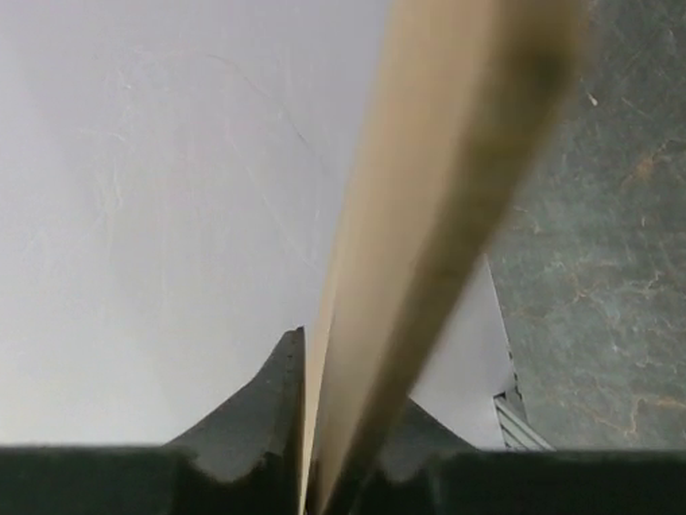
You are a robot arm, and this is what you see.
Question: At what distance from the camera does point (659, 18) appear? No need to be exact.
Answer: 32 centimetres

Question: Looking at this photo, what's the depth of point (504, 314)? No need to be exact.
Answer: 65 centimetres

Question: Work out how far point (82, 62) is from point (504, 314). No need to be exact.
Answer: 52 centimetres

Question: At what distance from the camera does point (146, 401) appear? No need to be exact.
Answer: 68 centimetres

Question: Quick one: depth of point (367, 55)? No need to be exact.
Answer: 66 centimetres

Question: Find the real distance, not the image one, between point (223, 30) and point (367, 55). No need to be exact.
Answer: 16 centimetres

Question: Along the viewing direction, how far away is point (82, 62)? No need to be exact.
Answer: 59 centimetres

